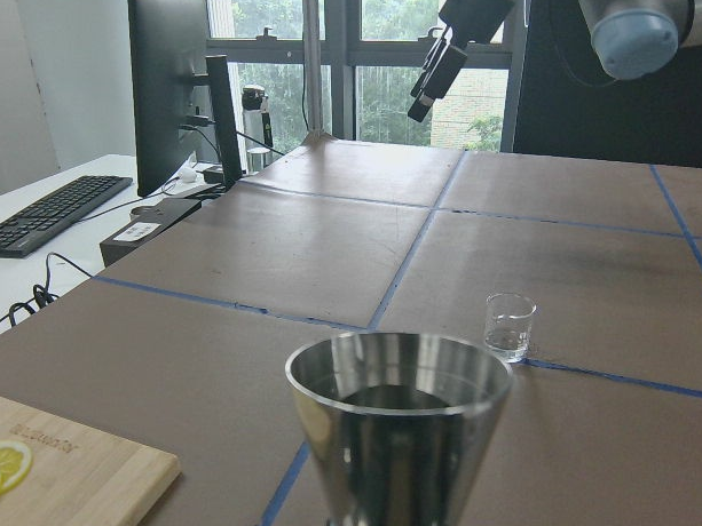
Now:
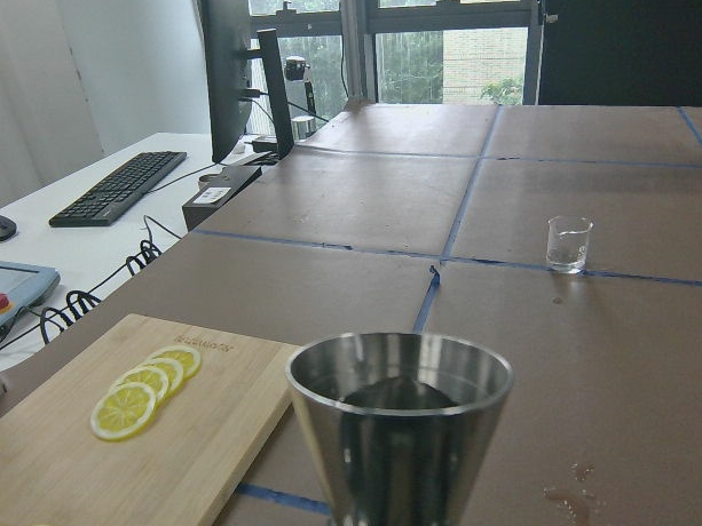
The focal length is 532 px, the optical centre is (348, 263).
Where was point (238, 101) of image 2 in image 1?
[178, 129]
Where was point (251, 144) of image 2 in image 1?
[202, 174]
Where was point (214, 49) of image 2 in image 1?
[141, 74]
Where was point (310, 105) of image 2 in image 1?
[267, 137]
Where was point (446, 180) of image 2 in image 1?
[391, 233]
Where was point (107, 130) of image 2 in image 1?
[65, 147]
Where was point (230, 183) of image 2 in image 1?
[162, 218]
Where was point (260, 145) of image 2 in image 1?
[211, 176]
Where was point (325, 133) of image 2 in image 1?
[276, 169]
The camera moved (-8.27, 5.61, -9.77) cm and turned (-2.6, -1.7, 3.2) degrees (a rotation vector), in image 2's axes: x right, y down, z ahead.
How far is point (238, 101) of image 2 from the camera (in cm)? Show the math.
Match in image 1: (178, 129)
Lens distortion: small
Corrected for the turn = (178, 129) rotated by (2.6, 1.7, -3.2) degrees = (185, 114)
Disparity in x = 185 − 238 = -53 px
Pixels from centre = 185 − 348 = -163 px
Depth = (focal length × move right − pixels from centre × move ahead) / disparity = (532 × (-8.27) − (-163) × (-9.77)) / (-53) = (-4399.64 − 1592.51) / (-53) = -5992.15 / (-53) = 113.1 cm
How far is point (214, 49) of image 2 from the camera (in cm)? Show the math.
Match in image 1: (141, 74)
Lens distortion: small
Corrected for the turn = (141, 74) rotated by (2.6, 1.7, -3.2) degrees = (145, 60)
Disparity in x = 145 − 214 = -69 px
Pixels from centre = 145 − 348 = -203 px
Depth = (focal length × move right − pixels from centre × move ahead) / disparity = (532 × (-8.27) − (-203) × (-9.77)) / (-69) = (-4399.64 − 1983.31) / (-69) = -6382.95 / (-69) = 92.5 cm
